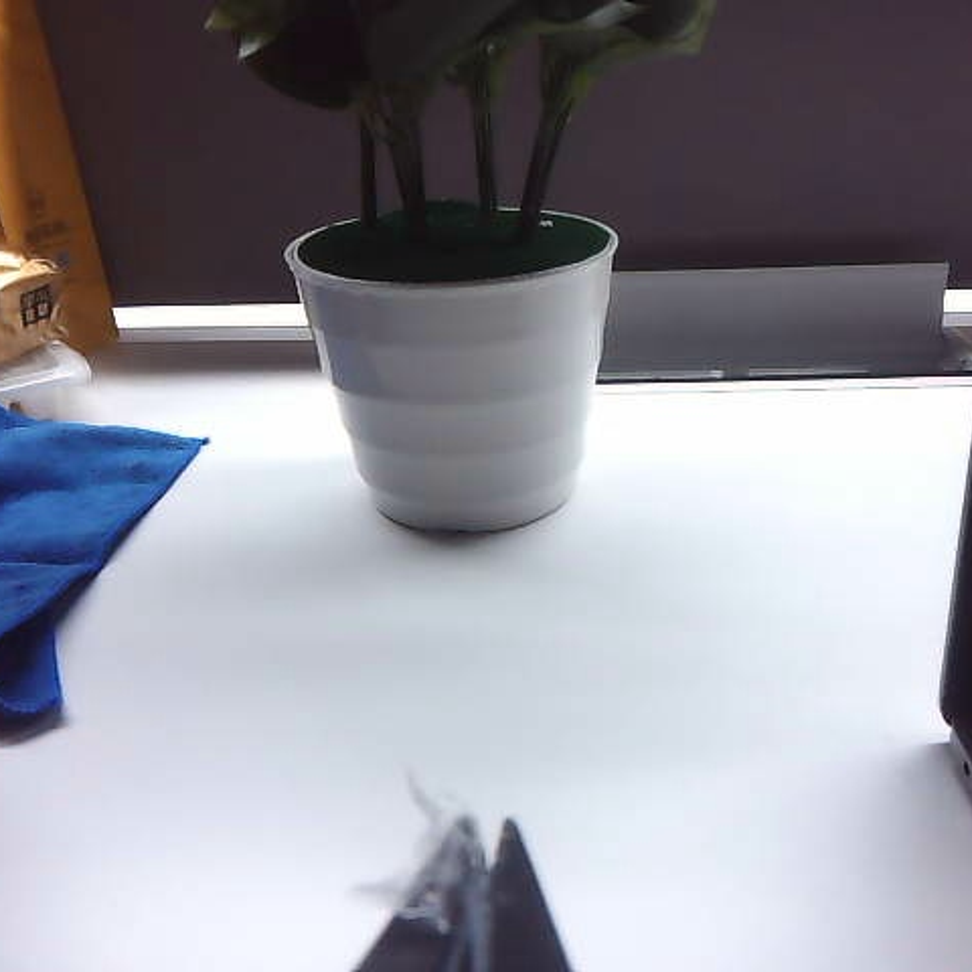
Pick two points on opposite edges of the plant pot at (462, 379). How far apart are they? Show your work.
True size ≈ 12.4 cm
Edge pixels: (332, 383), (595, 370)
Apparent size = √((595 - 332)² + (383 - 370)²) = 263 px
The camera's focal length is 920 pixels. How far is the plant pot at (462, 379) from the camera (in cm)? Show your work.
Distance from the camera = focal length · true size / apparent size = 920 · 12.4 / 263 = 43.4 cm
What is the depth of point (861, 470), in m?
0.506
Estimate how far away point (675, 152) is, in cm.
68.6
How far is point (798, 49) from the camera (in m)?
0.654
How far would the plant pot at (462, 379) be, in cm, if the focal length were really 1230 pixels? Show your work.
Distance from the camera = focal length · true size / apparent size = 1230 · 12.4 / 263 = 58.0 cm
